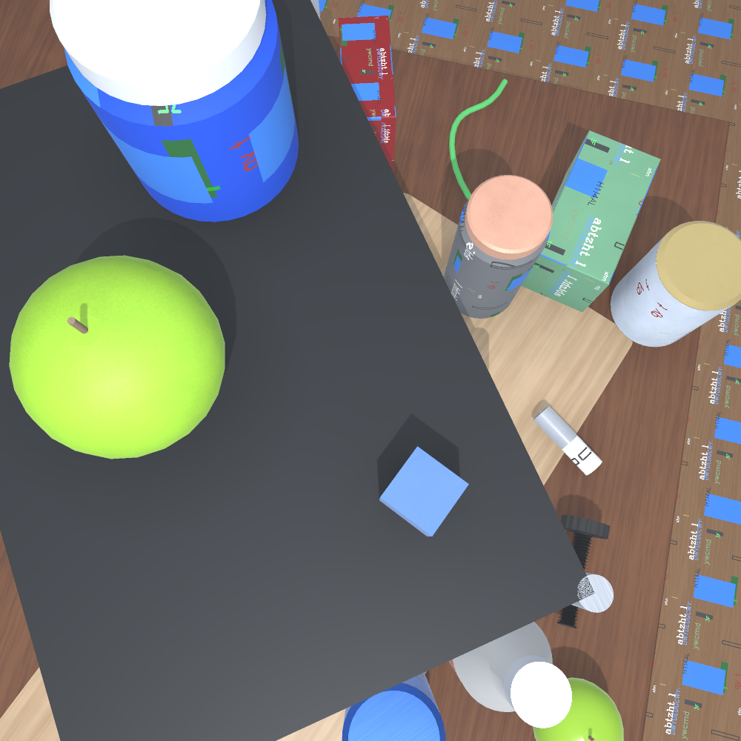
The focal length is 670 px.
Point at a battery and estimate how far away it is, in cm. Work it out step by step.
Position in the image: (567, 440)
Edge pixels: (540, 411), (595, 469)
Size in pixels = sqrt((595 - 540)**2 + (469 - 411)**2) = 80 px
Actual size ~ 6.6 cm
Distance = focal length * actual size / size in pixels = 670 * 6.6 / 80 = 55.3 cm
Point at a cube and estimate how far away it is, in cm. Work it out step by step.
Position in the image: (423, 492)
Edge pixels: (404, 518), (443, 465)
Size in pixels = sqrt((443 - 404)**2 + (518 - 465)**2) = 66 px
Actual size ~ 2.5 cm
Distance = focal length * actual size / size in pixels = 670 * 2.5 / 66 = 25.4 cm
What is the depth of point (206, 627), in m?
0.267
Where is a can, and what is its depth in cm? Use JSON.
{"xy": [396, 715], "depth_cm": 42.5}
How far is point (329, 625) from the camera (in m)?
0.267
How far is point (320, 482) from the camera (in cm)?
28.0
